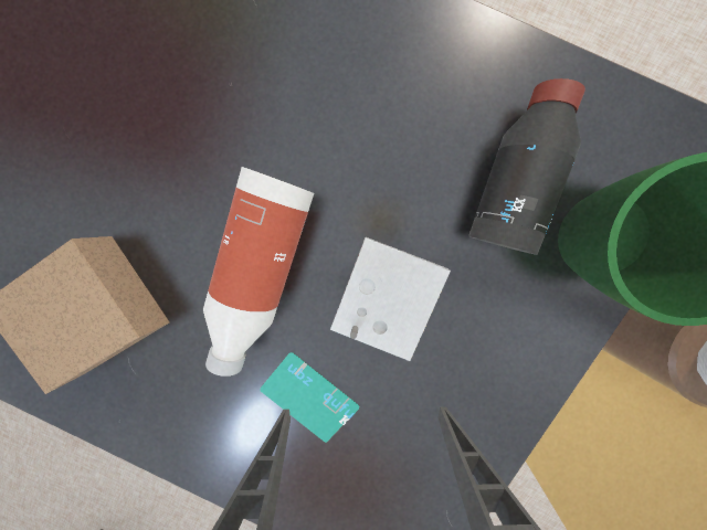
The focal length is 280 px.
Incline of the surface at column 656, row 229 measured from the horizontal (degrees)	73
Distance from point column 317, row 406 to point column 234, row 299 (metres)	0.14
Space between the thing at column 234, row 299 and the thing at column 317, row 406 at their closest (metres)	0.03
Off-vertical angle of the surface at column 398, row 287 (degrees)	90
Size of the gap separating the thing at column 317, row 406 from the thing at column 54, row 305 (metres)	0.11
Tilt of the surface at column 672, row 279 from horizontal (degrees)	77
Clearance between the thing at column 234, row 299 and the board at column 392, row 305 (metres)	0.05
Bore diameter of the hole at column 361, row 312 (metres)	0.01
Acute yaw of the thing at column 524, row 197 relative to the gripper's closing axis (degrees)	75
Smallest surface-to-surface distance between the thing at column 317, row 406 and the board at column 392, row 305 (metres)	0.05
